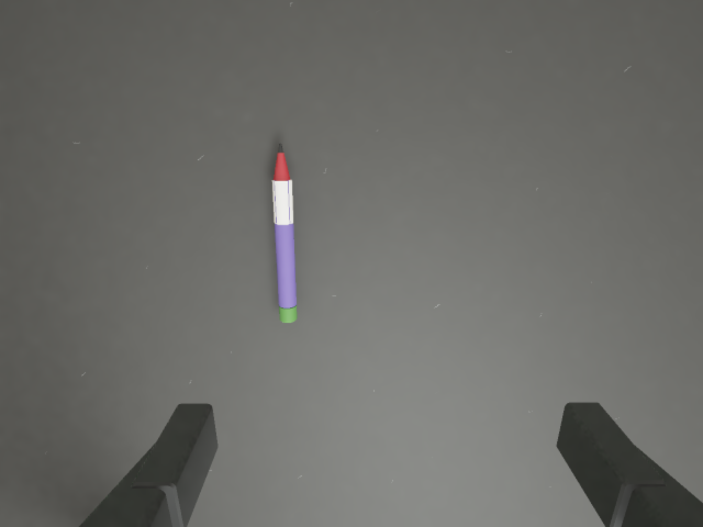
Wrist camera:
pixel (512, 523) distance from viewpoint:
411 millimeters
range to pixel (207, 399):
349 millimeters
point-to-point distance pixel (676, 405)–the marker at (285, 239):
370 millimeters
depth at the marker at (285, 239):
291 millimeters
pixel (634, 259) to pixel (572, 99) straight line:
133 millimeters
depth at pixel (676, 405):
370 millimeters
farther target (pixel (634, 259), pixel (447, 491)):
pixel (447, 491)
